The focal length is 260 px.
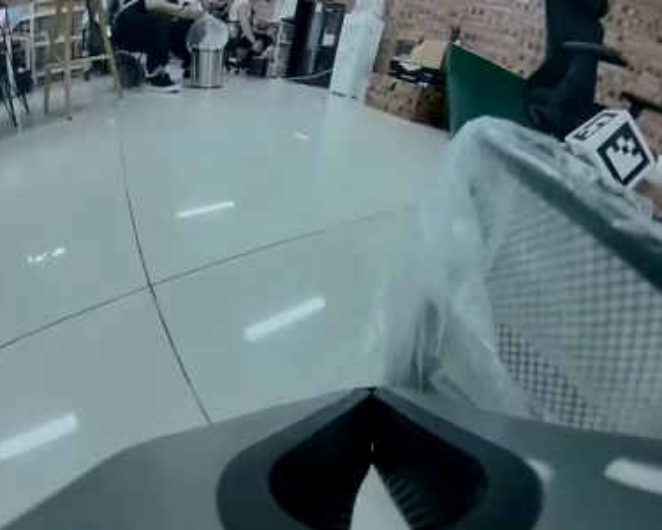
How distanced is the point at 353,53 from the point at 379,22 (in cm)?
42.8

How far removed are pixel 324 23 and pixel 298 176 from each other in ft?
10.140

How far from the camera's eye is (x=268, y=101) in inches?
61.54

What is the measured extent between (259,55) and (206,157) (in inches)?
136.24

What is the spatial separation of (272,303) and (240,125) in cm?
93.4

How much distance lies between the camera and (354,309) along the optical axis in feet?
1.199

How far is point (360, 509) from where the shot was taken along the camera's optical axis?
0.183 meters

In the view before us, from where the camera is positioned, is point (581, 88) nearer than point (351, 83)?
Yes

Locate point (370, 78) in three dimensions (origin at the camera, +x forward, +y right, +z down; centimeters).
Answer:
(213.0, 31.5, -172.0)

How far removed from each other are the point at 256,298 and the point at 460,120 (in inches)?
69.90

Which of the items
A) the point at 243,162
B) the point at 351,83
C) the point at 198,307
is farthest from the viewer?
the point at 351,83

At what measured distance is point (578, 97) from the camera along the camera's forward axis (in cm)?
56.8

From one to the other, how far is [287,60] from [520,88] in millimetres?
2939

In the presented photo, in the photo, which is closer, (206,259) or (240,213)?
(206,259)

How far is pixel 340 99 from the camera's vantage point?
7.323 ft

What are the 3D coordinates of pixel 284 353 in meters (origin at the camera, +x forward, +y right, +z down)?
(0.300, -0.055, 0.101)

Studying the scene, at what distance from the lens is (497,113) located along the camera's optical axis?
1.264m

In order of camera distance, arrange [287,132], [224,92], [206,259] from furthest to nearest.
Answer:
[224,92]
[287,132]
[206,259]

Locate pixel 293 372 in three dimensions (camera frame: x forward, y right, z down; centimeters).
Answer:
(28.3, -4.3, 11.8)

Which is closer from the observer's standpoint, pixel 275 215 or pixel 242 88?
pixel 275 215

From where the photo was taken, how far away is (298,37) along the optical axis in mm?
2694

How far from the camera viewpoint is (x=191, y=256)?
398 mm

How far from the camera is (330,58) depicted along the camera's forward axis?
8.550 feet
